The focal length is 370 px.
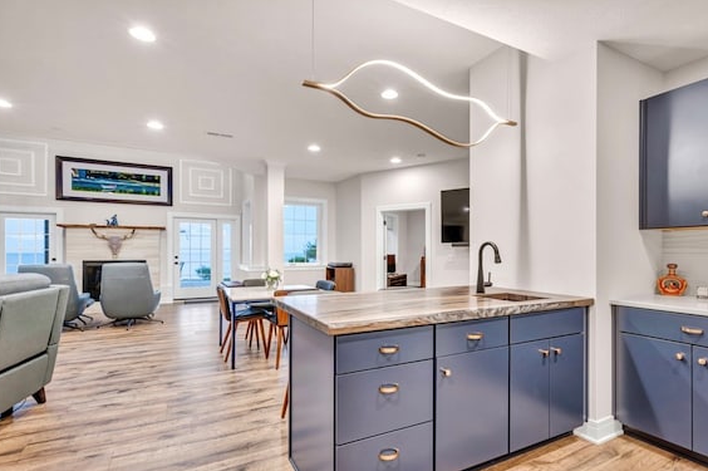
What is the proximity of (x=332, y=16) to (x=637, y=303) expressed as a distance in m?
2.62

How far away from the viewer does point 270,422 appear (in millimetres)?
2553

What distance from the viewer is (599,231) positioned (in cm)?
222

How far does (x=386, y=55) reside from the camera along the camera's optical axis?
2.96 metres

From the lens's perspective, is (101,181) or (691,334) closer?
(691,334)

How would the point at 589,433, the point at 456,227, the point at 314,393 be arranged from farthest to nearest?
the point at 456,227, the point at 589,433, the point at 314,393

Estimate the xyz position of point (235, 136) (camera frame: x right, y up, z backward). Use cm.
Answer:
(-161, 135, -516)

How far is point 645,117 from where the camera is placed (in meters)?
2.43

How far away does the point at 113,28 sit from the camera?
268cm

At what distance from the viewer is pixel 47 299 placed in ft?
8.99

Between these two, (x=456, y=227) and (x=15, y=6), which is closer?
(x=15, y=6)

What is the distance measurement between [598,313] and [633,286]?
1.34ft

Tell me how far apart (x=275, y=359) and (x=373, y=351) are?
2.75 meters

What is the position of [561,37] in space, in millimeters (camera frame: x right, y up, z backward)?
(1253, 1191, -2212)

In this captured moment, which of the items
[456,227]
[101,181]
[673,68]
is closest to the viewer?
[673,68]

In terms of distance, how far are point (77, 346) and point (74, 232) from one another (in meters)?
3.57

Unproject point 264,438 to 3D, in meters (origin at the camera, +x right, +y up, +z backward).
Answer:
(-0.56, -1.29, -2.32)

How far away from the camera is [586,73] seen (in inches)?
90.2

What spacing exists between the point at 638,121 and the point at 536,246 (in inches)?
42.4

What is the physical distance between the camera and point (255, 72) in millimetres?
3280

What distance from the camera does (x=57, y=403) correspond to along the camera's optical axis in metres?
2.93

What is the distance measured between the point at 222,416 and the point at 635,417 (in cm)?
272

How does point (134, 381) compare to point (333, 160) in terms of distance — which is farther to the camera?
point (333, 160)
